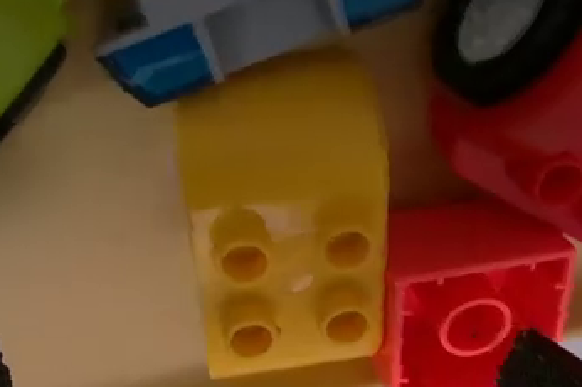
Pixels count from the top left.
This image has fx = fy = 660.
1. In the camera view, does sliding the small red block at pixel (x=476, y=305) toward the yellow curved block at pixel (x=286, y=214) mean moving it right or left?
[A] left [B] right
A
2. To crop this photo so the small red block at pixel (x=476, y=305) stays in but the yellow curved block at pixel (x=286, y=214) is cut off, which side should I trim from, left or right?
[A] left [B] right
A
